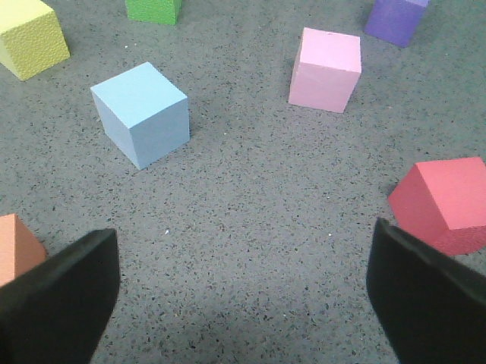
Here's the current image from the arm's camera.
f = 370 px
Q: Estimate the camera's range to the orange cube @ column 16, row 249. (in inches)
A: 9.4 inches
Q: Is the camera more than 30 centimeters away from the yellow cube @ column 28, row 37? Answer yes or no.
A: yes
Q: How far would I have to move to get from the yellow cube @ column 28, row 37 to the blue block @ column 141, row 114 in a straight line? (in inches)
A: 6.8 inches
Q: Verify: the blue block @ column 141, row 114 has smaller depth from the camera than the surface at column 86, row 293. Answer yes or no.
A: no
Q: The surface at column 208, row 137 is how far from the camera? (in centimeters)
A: 38.2 centimeters
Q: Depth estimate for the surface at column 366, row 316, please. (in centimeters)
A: 29.1 centimeters
